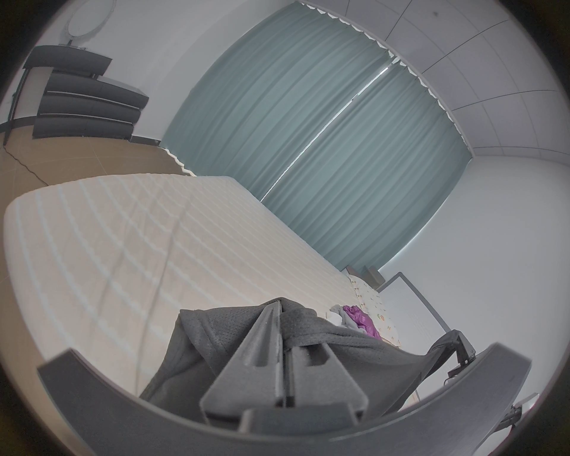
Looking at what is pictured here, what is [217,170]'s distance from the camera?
1619 millimetres

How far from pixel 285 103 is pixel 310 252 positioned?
1.516 m

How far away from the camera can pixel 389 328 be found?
91.6 cm

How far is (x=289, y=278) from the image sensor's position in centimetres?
72.7

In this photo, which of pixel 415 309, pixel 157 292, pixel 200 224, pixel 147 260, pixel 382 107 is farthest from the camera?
pixel 382 107

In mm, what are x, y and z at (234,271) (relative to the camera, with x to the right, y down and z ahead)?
(-174, 151, 506)

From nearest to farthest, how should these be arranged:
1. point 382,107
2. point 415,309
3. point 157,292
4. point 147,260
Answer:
1. point 157,292
2. point 147,260
3. point 415,309
4. point 382,107

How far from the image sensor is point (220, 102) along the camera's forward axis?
1.370 m

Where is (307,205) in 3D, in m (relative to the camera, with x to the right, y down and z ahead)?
(0.251, -0.238, 1.639)

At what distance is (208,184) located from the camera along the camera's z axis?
878 mm

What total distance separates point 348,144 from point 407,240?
138.9cm

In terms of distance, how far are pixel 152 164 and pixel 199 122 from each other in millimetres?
734

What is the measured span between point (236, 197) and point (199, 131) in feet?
4.026

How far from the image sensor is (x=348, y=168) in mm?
1475

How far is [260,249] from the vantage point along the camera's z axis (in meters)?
0.749

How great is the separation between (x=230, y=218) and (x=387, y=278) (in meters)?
1.818

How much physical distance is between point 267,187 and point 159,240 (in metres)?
1.354

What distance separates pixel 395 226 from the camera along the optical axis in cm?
159.9

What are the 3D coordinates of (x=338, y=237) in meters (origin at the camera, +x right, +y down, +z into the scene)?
(0.621, 0.104, 1.708)

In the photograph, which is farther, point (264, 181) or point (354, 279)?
point (264, 181)

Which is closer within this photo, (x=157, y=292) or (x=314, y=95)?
(x=157, y=292)

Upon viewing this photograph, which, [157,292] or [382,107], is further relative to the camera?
[382,107]

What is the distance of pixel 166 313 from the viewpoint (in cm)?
25.2
